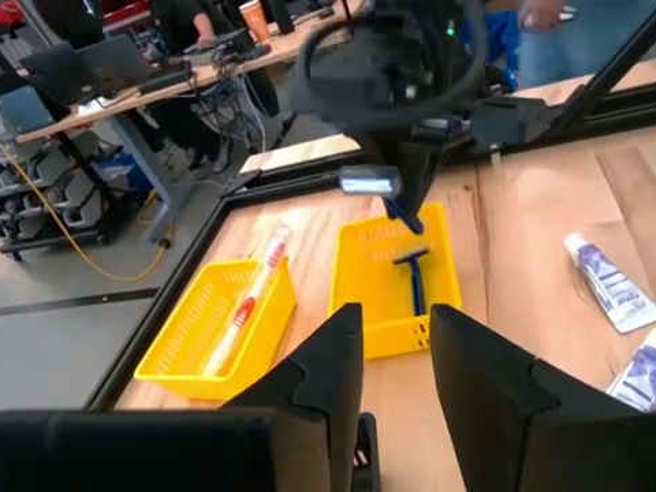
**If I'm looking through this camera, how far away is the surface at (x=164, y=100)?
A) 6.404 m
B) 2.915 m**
B

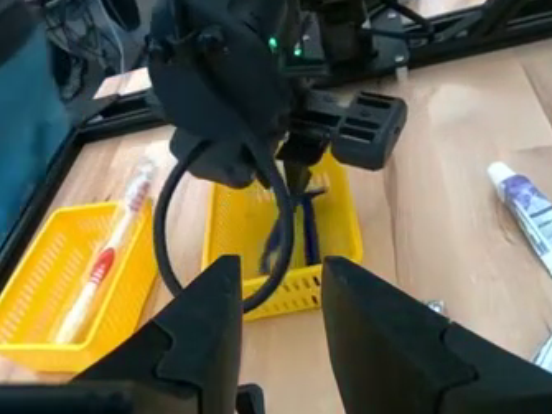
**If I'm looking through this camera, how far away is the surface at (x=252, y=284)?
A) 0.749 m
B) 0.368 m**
B

